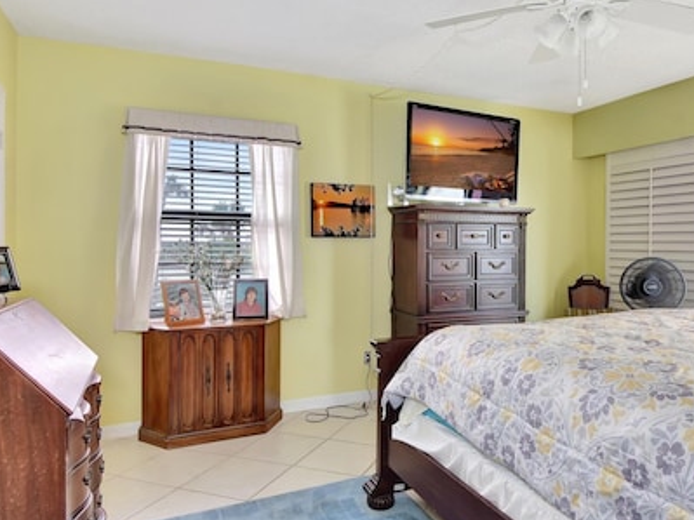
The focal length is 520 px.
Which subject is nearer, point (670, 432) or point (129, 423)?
point (670, 432)

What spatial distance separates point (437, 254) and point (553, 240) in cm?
167

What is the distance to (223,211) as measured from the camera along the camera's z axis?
3749 millimetres

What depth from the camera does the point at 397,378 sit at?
2.20 m

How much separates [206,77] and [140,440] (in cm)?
243

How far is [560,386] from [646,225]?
3.51m

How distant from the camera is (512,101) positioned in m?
4.50

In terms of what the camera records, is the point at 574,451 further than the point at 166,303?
No

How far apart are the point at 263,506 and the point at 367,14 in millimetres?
2576

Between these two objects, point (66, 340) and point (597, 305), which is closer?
point (66, 340)

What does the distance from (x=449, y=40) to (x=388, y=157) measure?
1106mm

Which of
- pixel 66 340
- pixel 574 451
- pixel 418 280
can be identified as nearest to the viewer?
pixel 574 451

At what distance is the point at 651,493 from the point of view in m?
1.07

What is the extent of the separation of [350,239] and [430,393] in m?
2.15

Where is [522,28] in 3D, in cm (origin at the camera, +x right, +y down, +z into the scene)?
(102, -133, 303)

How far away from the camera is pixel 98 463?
200 centimetres

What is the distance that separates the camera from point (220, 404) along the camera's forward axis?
3.30m

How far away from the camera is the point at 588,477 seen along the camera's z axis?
1.23m

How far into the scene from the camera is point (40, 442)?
1.41 metres

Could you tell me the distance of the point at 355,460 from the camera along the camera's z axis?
2.89 meters

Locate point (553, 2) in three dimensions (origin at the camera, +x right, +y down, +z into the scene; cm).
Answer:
(86, -105, 216)

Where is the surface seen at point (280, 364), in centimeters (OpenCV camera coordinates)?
(-47, 77, 380)

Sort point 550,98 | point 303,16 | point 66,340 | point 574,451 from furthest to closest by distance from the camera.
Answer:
1. point 550,98
2. point 303,16
3. point 66,340
4. point 574,451
